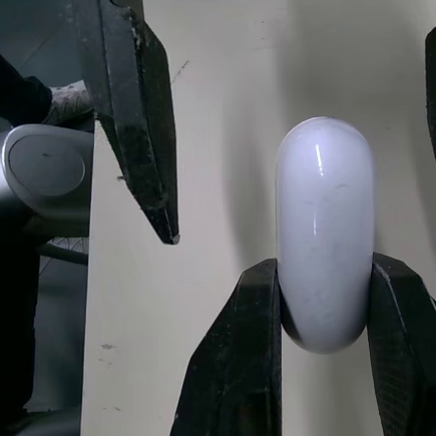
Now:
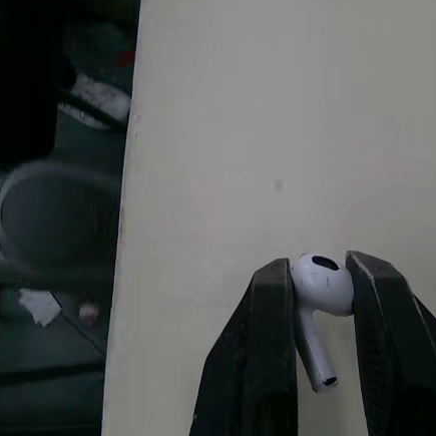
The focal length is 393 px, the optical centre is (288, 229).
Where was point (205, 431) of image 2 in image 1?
on the gripper
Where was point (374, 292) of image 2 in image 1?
on the gripper
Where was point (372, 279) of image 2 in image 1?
on the gripper
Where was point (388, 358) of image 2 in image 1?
on the gripper
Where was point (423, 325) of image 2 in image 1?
on the gripper
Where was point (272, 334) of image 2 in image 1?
on the gripper
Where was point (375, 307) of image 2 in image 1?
on the gripper
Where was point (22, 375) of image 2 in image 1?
out of view
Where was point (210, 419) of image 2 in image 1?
on the gripper
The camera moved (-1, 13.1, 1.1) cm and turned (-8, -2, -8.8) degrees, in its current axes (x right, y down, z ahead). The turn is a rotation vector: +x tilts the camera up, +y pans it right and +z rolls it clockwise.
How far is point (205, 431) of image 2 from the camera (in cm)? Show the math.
Same point in image 1: it moves with the camera, so can't triangulate
Depth by eye ≈ 5.8 cm
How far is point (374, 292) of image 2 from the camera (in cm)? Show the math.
Same point in image 1: it moves with the camera, so can't triangulate
Depth by eye ≈ 7.6 cm
